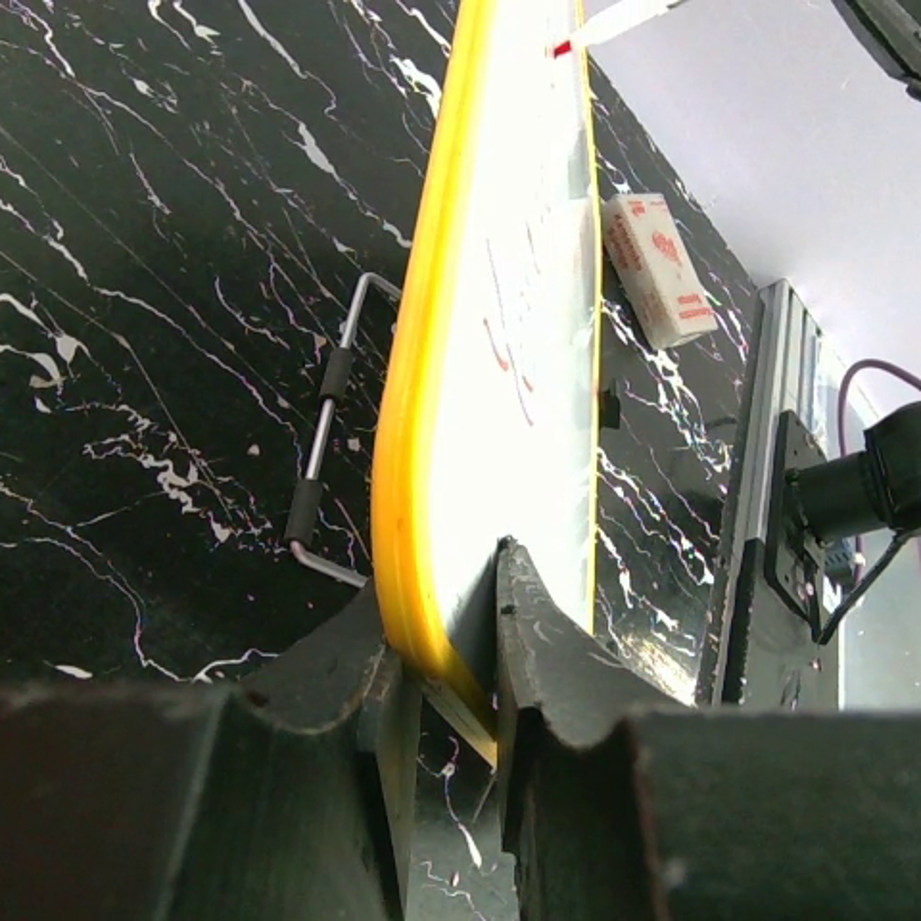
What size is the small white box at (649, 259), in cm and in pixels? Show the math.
Actual span ≈ 11.7 cm
Opposite edges: (621, 194), (686, 342)
Apparent span = sqrt((686 - 621)^2 + (342 - 194)^2) = 162 px
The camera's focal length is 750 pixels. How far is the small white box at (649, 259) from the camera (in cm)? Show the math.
Depth = focal length * actual span / apparent span = 750 * 11.7 / 162 = 54.2 cm
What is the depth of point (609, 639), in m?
0.399
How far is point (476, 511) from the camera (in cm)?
11.7
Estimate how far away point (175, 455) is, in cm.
26.3
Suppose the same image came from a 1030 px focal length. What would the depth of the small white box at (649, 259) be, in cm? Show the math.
Depth = focal length * actual span / apparent span = 1030 * 11.7 / 162 = 74.4 cm
